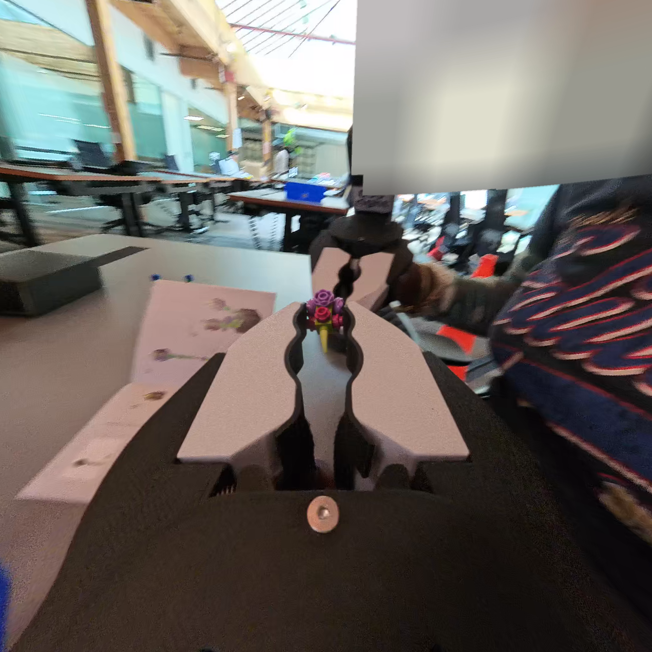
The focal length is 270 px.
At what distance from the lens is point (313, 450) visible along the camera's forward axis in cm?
21.1

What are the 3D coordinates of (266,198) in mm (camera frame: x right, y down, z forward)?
(-373, -798, 1712)

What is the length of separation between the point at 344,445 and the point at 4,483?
21.5 centimetres

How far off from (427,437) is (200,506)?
51 millimetres

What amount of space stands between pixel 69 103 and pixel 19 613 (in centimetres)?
654.1

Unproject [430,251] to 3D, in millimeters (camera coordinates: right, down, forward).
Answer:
(1532, -1085, 3999)

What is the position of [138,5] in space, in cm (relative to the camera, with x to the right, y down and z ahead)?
(-320.0, -545.4, 465.7)

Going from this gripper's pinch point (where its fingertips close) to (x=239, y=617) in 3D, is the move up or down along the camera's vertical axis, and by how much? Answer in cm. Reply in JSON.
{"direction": "down", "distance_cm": 5.1}

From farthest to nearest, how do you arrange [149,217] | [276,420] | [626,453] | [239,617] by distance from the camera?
[149,217] → [626,453] → [276,420] → [239,617]

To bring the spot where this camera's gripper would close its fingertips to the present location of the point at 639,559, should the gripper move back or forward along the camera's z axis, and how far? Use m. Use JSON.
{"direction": "forward", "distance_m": 0.019}

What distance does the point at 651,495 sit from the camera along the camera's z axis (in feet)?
0.49

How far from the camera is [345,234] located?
0.26 meters

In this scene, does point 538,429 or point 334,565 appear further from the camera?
point 538,429

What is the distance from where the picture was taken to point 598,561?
17.6cm

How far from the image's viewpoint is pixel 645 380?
159 mm

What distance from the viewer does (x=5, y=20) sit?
136.31 inches

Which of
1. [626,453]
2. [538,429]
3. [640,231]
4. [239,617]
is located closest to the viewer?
[239,617]

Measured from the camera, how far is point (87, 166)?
218.1cm

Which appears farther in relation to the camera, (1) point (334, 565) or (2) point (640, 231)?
(2) point (640, 231)

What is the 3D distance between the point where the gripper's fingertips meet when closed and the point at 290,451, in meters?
0.08

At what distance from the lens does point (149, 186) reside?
8.536ft

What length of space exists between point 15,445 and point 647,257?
448 mm

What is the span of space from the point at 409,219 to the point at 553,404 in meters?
4.96

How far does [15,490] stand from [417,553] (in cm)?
24.0

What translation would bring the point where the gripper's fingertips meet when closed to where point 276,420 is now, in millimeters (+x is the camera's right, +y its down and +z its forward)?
(-12, 34, -73)

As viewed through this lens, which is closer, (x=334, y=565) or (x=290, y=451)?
(x=334, y=565)

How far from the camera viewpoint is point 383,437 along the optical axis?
67mm
